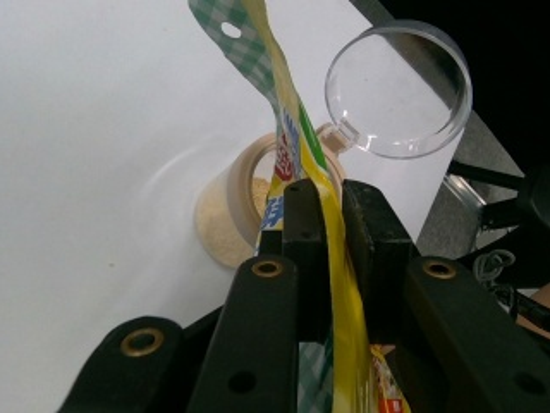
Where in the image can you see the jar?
(224, 214)

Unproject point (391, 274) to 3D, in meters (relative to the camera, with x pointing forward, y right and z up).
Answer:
(0.079, 0.025, -0.015)

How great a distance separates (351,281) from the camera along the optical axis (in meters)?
0.087

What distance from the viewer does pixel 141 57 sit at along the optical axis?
300 mm

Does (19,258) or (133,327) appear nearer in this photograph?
(133,327)

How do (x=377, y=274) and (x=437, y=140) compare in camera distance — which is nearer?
(x=377, y=274)

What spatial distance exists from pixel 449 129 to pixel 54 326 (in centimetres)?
26.5

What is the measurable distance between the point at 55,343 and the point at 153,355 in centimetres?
22.3

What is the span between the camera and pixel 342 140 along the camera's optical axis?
0.241 meters

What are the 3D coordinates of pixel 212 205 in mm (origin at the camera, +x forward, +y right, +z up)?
(287, -47, 1)

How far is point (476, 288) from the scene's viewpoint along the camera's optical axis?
0.216 ft

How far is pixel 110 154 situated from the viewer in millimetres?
275

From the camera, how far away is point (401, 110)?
215 millimetres

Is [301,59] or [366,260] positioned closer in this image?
[366,260]

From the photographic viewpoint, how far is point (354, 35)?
1.361ft

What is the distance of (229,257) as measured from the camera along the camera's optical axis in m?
0.276
